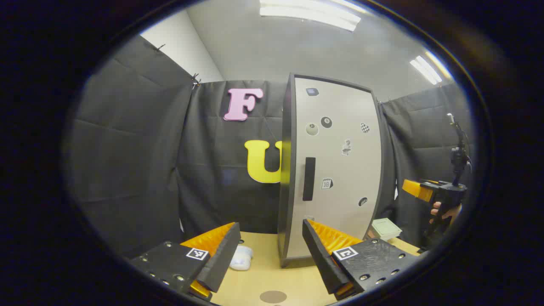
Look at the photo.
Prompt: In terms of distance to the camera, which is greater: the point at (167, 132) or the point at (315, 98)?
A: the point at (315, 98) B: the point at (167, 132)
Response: B: the point at (167, 132)

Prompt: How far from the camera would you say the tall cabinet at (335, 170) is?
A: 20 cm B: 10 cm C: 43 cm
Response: C: 43 cm

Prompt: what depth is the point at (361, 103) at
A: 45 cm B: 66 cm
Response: A: 45 cm

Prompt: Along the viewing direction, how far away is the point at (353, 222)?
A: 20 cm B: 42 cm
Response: B: 42 cm

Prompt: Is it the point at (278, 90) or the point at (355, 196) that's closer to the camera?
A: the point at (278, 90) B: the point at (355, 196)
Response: B: the point at (355, 196)

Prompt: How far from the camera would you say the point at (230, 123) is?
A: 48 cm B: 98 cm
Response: B: 98 cm

